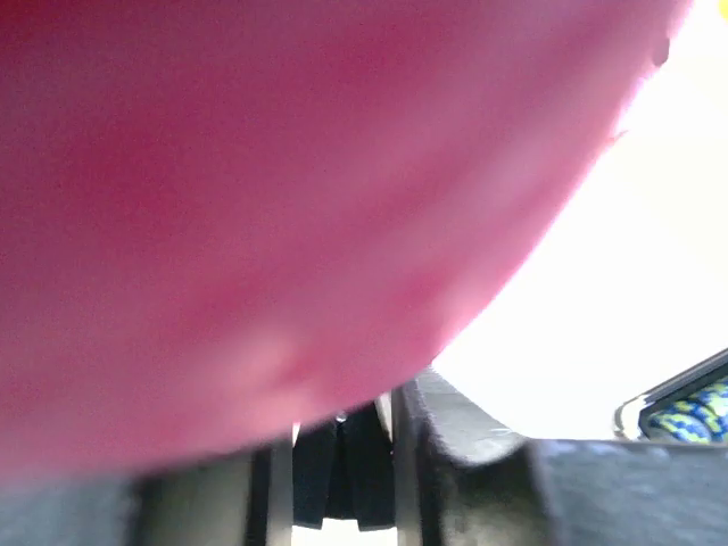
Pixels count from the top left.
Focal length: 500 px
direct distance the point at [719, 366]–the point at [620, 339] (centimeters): 7
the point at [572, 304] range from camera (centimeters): 40
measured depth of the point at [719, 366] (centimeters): 36
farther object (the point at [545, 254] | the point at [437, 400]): point at [545, 254]
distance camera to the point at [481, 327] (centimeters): 40
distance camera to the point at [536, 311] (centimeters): 41
